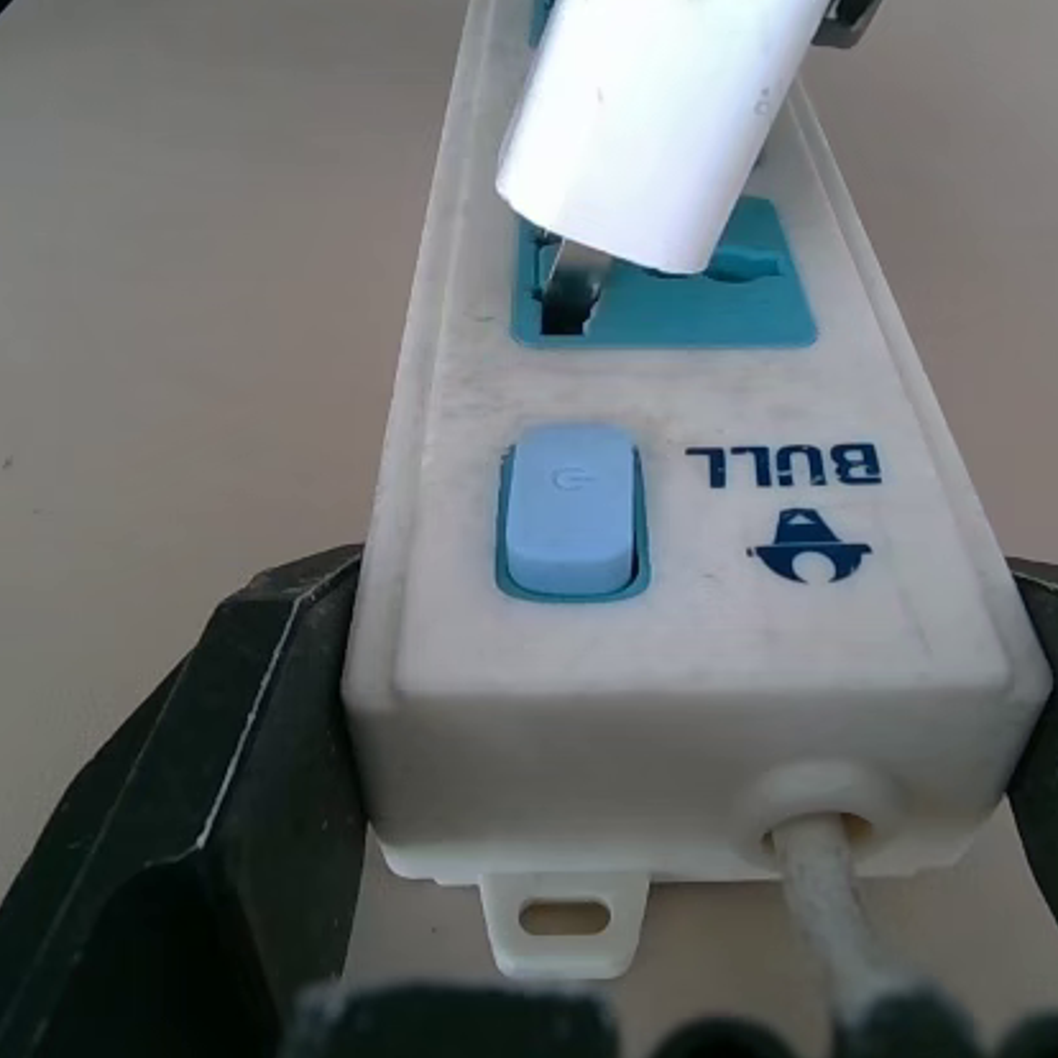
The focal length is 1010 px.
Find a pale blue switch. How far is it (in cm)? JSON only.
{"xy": [568, 517], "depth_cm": 8.2}
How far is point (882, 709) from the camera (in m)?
0.076
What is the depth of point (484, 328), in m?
0.104
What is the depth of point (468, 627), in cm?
7.8
